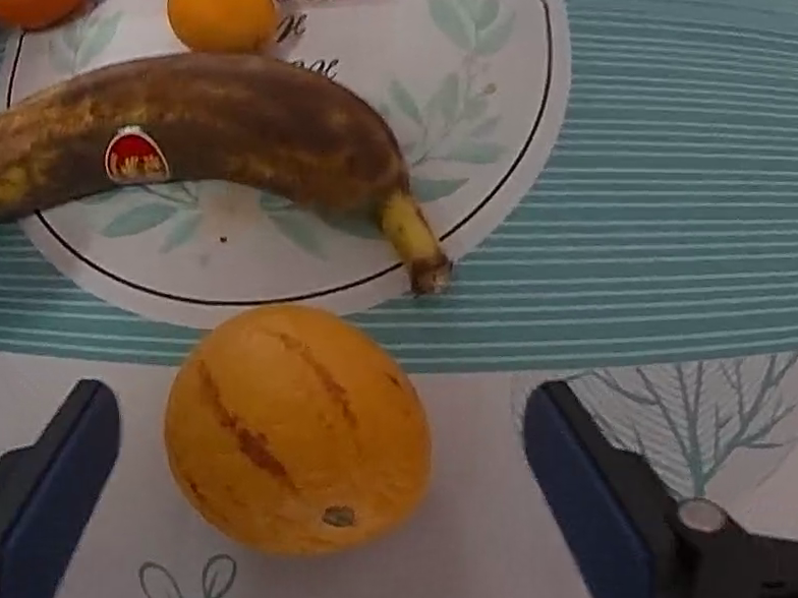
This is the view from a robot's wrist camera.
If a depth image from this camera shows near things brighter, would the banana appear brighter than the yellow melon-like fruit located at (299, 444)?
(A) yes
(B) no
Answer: (B)
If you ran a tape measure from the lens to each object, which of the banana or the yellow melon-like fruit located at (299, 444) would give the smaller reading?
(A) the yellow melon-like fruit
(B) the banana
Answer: (A)
